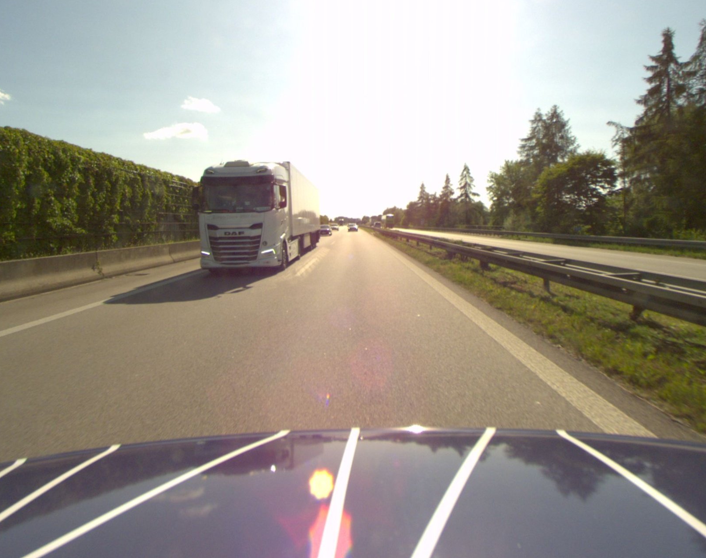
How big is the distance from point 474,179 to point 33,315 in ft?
226

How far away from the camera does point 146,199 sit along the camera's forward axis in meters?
18.4

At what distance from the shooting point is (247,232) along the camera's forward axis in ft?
39.8

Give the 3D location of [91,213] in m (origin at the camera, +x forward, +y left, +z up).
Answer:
(14.74, 9.72, 2.49)

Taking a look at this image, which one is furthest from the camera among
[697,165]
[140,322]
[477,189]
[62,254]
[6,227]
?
[477,189]

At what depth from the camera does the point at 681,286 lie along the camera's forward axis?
38.8 feet

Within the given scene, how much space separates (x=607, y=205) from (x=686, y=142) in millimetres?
9157

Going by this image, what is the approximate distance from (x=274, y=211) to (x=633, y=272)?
13732 millimetres

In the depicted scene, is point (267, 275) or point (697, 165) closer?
point (267, 275)

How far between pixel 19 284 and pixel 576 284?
40.8ft

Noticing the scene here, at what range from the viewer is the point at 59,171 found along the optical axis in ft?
42.8

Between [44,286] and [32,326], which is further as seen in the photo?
[44,286]

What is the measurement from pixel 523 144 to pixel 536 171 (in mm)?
8309

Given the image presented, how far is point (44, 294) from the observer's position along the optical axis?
10.5m

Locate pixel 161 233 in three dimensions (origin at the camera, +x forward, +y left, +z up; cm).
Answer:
(2026, 973, 238)

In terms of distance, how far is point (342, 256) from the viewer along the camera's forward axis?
19582mm

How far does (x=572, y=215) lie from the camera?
3230 centimetres

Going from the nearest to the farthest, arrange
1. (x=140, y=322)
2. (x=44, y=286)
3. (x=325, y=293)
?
(x=140, y=322), (x=325, y=293), (x=44, y=286)

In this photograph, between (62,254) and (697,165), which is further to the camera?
(697,165)

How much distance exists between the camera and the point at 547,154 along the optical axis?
125 ft

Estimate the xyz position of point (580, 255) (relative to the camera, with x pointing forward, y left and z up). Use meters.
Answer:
(24.06, -13.79, 1.49)

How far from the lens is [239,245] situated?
12212 millimetres

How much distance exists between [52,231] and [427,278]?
39.5 ft
